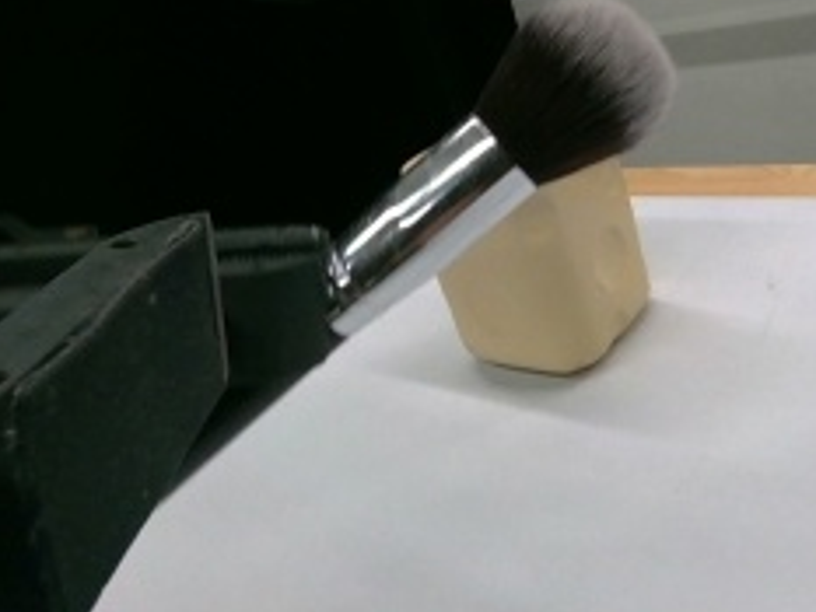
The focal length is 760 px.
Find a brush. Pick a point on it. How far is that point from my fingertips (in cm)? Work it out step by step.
Where the fingertips would meet: at (556, 239), depth ~ 11.2 cm
Brush: at (576, 92), depth ~ 14.2 cm
Forward = object depth - fingertip depth = 14.2 - 11.2 = 3.0 cm
Right of the fingertips ~ 0.6 cm
Down from the fingertips ~ -2.6 cm
Total distance = sqrt(forward**2 + right**2 + down**2) = sqrt(3.0**2 + 0.6**2 + (-2.6)**2) = 4.0 cm
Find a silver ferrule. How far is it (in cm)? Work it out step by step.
Position in the image: (464, 187)
Opposite edges: (333, 297), (503, 151)
Apparent size = sqrt((503 - 333)**2 + (297 - 151)**2) = 224 px
Physical size ~ 4.5 cm
Distance from the camera = focal length * physical size / apparent size = 760 * 4.5 / 224 = 15.3 cm
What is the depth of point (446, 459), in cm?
33.0
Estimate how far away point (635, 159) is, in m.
1.777
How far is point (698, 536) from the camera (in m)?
0.252
